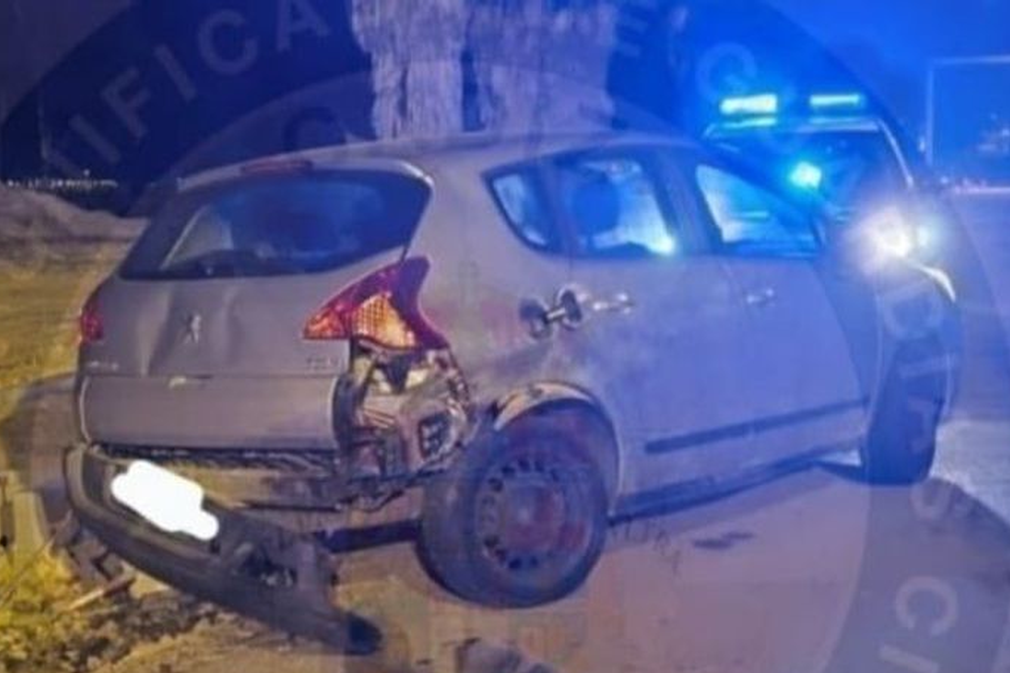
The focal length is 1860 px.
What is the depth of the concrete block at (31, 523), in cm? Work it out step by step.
Endpoints: (25, 490), (27, 556)
True span ≈ 27.6 cm
Span in the image = √((27 - 25)² + (556 - 490)²) = 66 px
Depth = focal length · true span / span in the image = 1860 · 27.6 / 66 = 777.8 cm
